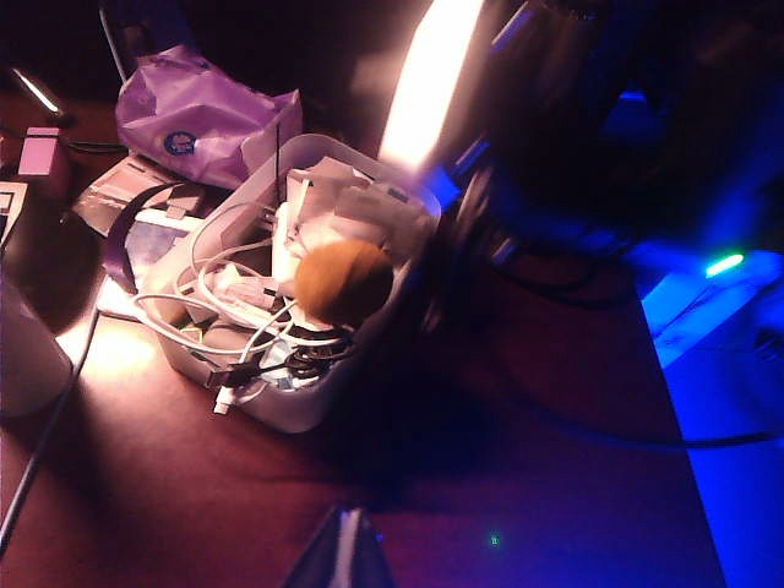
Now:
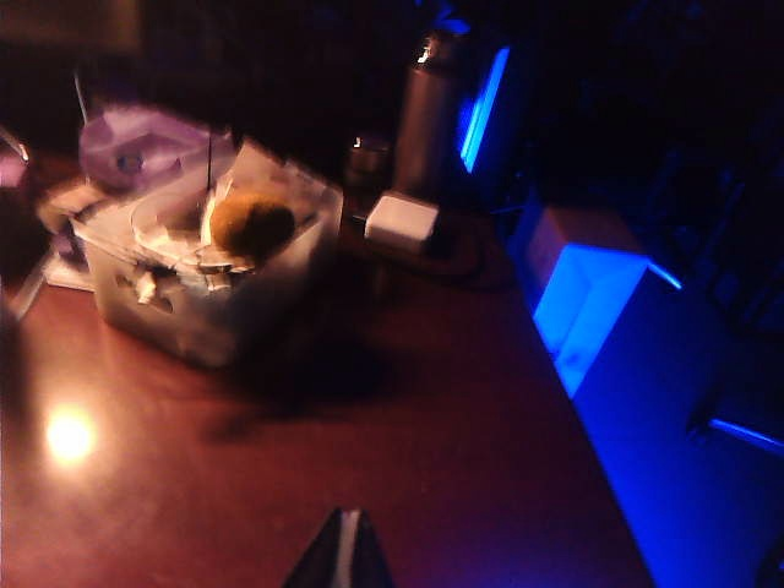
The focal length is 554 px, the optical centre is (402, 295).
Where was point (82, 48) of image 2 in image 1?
out of view
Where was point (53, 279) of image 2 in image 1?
[106, 307]
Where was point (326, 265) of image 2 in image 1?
[414, 279]
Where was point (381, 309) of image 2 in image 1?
[477, 338]
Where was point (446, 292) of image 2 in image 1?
[552, 309]
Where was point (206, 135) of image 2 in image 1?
[271, 106]
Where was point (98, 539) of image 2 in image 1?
out of view
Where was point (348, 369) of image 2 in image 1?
[442, 431]
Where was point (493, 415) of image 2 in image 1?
[604, 499]
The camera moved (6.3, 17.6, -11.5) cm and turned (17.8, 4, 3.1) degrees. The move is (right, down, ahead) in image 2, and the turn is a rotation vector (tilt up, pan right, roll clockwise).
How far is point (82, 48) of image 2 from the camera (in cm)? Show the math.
In image 1: out of view, so can't triangulate
Depth: about 64.1 cm
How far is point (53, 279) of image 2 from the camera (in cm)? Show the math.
In image 1: (106, 307)
Lens distortion: small
Without the rotation = (106, 307) rotated by (-17.8, -4, -3.1) degrees = (39, 510)
Shift in y = 510 - 279 = 231 px
Pixels from centre = 510 - 295 = 215 px
Depth = (focal length * move down - pixels from centre * move ahead) / shift = (554 * 17.6 - 215 * (-11.5)) / 231 = (9750.4 - (-2472.5)) / 231 = 12222.9 / 231 = 52.9 cm
